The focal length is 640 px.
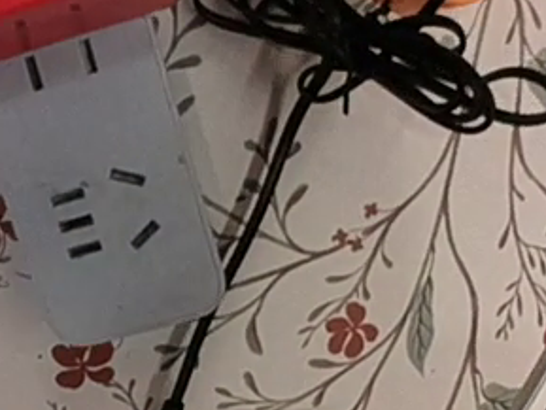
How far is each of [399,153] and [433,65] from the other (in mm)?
44

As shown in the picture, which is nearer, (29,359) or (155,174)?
(155,174)

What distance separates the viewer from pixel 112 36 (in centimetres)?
13.2

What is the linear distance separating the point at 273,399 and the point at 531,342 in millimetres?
85

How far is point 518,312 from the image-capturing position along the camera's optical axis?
19.1 centimetres

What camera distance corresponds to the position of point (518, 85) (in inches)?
6.92

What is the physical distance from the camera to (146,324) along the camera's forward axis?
14.9 cm

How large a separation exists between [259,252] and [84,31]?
0.079 metres

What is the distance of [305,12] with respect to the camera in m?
0.144

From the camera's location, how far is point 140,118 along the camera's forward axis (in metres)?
0.137

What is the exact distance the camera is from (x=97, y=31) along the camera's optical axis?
0.131m

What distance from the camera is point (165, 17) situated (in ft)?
0.523

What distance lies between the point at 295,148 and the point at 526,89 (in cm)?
7.1

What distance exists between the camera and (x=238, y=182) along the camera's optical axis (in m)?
0.171

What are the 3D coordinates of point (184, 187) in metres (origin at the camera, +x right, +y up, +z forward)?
(-0.020, 0.004, 0.142)

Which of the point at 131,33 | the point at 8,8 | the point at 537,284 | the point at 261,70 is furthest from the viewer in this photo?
the point at 537,284

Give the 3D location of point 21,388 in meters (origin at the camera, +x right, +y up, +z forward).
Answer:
(-0.073, -0.054, 0.174)

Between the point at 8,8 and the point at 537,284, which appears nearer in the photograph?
the point at 8,8

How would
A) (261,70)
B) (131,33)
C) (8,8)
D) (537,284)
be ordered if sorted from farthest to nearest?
(537,284), (261,70), (131,33), (8,8)

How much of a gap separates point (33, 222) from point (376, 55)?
0.283 feet

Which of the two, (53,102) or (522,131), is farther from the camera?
(522,131)

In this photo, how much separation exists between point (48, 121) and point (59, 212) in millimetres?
21

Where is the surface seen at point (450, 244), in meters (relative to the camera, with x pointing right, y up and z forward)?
(0.052, -0.011, 0.182)
